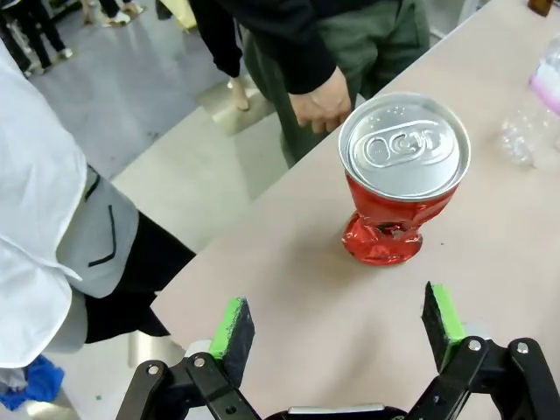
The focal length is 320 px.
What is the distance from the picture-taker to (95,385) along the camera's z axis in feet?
3.179

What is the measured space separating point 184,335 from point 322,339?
94 mm

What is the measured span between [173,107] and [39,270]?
1500mm

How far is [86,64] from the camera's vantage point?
6.589 ft

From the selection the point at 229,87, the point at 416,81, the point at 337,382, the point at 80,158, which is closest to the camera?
the point at 337,382

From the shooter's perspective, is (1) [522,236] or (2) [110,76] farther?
(2) [110,76]

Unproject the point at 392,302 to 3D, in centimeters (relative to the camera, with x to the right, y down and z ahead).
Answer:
(7.7, 6.0, 20.3)

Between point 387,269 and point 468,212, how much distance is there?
0.293ft

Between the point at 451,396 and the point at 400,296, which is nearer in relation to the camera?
the point at 451,396

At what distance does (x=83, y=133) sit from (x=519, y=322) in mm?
2041

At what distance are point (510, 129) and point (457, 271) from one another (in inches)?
5.72

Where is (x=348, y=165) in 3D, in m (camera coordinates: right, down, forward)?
(0.026, -0.019, 0.118)

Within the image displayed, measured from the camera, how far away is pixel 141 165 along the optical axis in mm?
1412

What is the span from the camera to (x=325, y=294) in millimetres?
210

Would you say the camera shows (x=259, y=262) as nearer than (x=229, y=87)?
Yes

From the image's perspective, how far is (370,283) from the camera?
0.211 metres

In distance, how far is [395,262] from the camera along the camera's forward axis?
0.204m

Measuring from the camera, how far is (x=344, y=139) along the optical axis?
0.122m

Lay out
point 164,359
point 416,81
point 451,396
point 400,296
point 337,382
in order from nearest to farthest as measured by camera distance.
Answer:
point 451,396 < point 337,382 < point 400,296 < point 416,81 < point 164,359

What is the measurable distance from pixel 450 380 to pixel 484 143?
0.268 m

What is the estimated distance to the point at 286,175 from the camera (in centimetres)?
25.7

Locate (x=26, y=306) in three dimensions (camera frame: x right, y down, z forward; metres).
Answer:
(-0.262, 0.095, 0.242)

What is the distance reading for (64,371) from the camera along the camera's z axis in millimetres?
991
